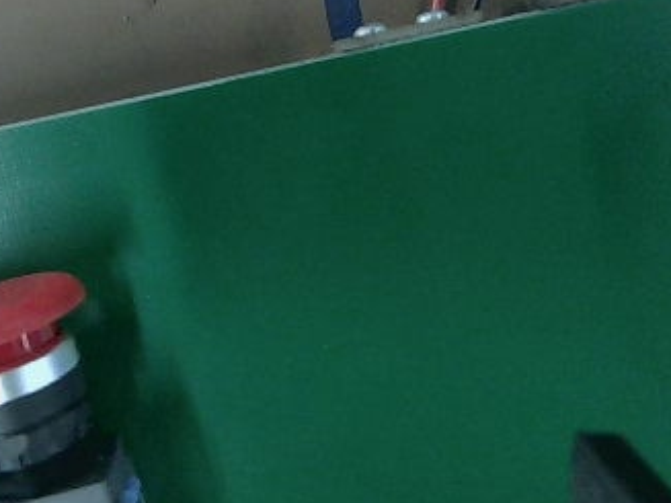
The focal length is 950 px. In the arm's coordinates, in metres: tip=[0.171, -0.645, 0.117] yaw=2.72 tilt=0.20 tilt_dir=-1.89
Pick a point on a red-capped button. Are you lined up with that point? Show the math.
Red-capped button: at (1, 325)
Where the gripper would land: (262, 394)
Offset right in the picture ≈ -0.054 m
Offset up in the picture ≈ 0.018 m
Picture right, in the arm's axes = (cos(yaw), sin(yaw)) = (cos(2.72), sin(2.72)) = (-0.912, 0.409)
Picture up, in the arm's axes = (-sin(yaw), cos(yaw)) = (-0.409, -0.912)
Move = offset right × picture right + offset up × picture up = -0.054 × (-0.912, 0.409) + 0.018 × (-0.409, -0.912) = (0.042, -0.039) m
Target = tip + move = (0.171, -0.645) + (0.042, -0.039) = (0.213, -0.684) m
Distance to move = √(0.042² + (-0.039)²) = 0.057 m
Lined up (within 0.02 m)? 0.057 ≥ 0.02, so no
